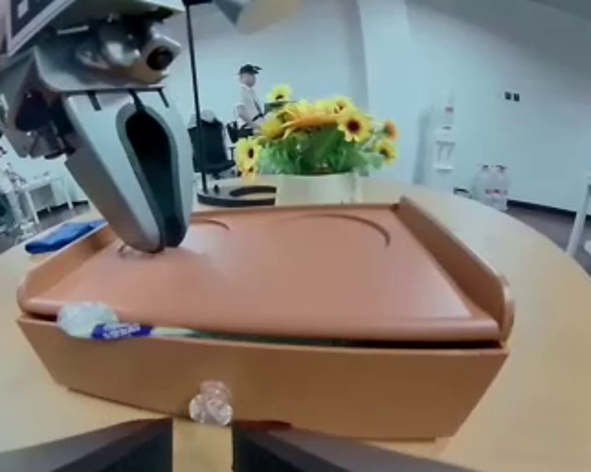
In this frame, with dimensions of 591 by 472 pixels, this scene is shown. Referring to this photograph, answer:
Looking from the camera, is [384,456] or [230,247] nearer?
[384,456]

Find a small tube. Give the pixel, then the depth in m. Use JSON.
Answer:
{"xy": [94, 322], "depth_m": 0.092}

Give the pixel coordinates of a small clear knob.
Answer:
(204, 406)

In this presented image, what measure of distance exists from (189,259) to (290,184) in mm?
219

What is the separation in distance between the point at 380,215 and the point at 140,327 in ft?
0.548

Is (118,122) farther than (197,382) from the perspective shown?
Yes

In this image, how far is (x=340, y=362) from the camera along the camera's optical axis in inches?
3.76

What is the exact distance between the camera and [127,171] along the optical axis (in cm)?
13.6

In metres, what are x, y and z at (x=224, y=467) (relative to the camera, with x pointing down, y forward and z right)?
(0.105, 0.097, -0.025)

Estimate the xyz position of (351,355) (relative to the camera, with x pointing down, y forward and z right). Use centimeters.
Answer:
(4.0, 9.3, 2.1)

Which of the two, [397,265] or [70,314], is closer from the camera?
[70,314]

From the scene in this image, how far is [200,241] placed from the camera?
16.8 cm

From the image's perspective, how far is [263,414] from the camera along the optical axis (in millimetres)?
109

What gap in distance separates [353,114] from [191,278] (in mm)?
251

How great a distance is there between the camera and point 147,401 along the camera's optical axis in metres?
0.114

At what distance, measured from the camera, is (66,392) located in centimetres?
11.8

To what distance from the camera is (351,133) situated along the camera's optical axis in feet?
0.969

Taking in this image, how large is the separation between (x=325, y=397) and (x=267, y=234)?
0.100 meters

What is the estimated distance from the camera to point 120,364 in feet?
0.327
